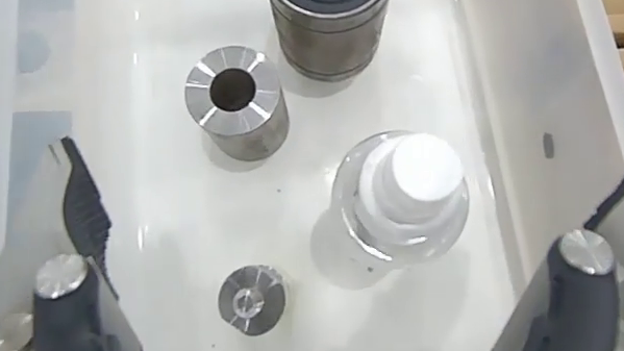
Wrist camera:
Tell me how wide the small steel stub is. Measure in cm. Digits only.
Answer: 2.5
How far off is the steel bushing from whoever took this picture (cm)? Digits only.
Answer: 20.8
